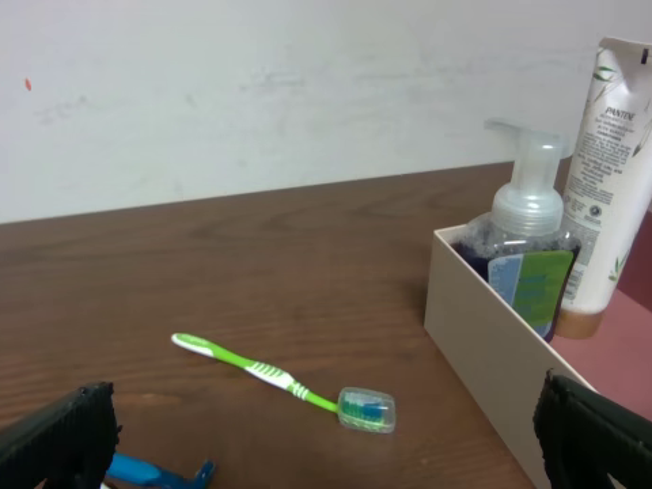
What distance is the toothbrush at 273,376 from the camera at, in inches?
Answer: It's about 12.3 inches away.
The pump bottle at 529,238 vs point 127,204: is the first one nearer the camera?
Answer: yes
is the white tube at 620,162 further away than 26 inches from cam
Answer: no
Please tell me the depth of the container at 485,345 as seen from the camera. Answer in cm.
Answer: That's 26.9 centimeters.
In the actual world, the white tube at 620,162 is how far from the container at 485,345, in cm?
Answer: 14.2 centimeters
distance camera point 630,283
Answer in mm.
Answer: Roughly 381 millimeters.
